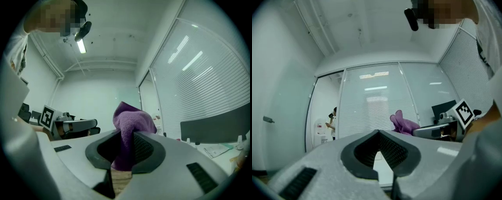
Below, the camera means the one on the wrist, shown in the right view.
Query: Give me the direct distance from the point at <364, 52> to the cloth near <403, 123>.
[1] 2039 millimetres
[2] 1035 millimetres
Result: 1
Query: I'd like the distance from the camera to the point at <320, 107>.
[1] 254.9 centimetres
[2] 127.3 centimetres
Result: 2
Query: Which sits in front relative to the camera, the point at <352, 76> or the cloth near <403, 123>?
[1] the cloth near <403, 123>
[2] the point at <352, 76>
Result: 1
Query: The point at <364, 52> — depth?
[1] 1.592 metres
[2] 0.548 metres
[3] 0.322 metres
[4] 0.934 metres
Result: 1
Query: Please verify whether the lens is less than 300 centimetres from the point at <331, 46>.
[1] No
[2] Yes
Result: 2
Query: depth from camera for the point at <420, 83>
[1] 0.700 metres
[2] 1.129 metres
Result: 2
